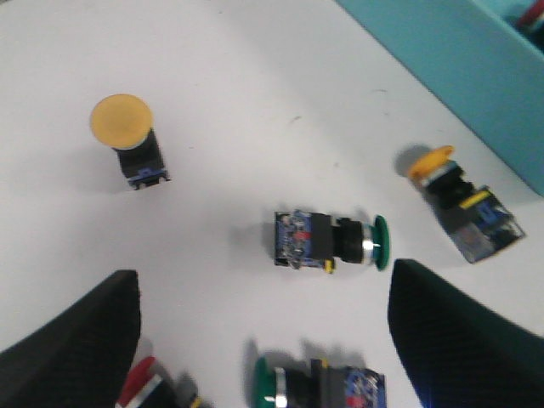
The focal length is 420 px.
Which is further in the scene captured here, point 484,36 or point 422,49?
point 422,49

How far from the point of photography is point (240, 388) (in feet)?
0.893

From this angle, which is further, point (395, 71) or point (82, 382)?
point (395, 71)

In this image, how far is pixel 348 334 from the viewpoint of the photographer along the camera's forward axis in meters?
0.287

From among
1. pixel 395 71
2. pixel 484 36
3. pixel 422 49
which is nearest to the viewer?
pixel 484 36

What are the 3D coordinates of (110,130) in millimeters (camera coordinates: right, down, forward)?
(-100, -34, 260)

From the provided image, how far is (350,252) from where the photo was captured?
0.282 metres

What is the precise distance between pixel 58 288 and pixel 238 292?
125mm

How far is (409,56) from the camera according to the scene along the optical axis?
36.2cm

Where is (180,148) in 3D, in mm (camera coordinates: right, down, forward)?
(-75, -30, 339)

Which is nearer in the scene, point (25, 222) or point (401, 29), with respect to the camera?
point (25, 222)

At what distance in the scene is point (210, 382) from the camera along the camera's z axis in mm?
273

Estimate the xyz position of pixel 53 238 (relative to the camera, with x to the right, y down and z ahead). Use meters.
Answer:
(-0.160, 0.039, 0.307)

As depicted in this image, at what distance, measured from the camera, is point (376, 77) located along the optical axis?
0.372 metres

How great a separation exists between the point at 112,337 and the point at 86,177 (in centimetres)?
26.2

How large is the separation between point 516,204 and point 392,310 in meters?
0.270

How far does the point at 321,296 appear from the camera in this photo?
296 mm

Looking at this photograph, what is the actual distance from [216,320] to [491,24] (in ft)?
0.875

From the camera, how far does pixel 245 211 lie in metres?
0.320

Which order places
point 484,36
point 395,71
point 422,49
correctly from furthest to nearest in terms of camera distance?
point 395,71 > point 422,49 > point 484,36

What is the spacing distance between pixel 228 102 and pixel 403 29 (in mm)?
157

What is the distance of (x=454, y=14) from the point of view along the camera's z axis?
0.292 m

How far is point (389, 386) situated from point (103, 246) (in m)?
0.221
